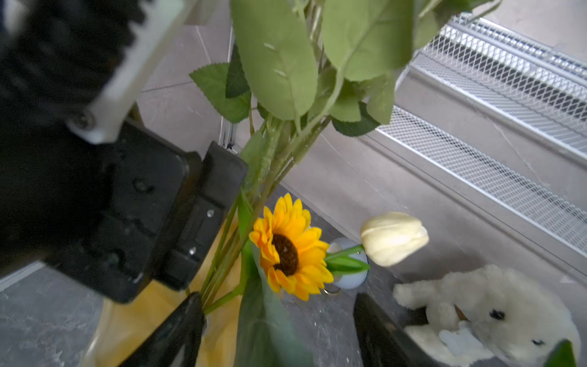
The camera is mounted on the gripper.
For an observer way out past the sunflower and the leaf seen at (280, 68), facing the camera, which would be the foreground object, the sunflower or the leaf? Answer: the sunflower
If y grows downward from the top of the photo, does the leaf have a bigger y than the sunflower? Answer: no
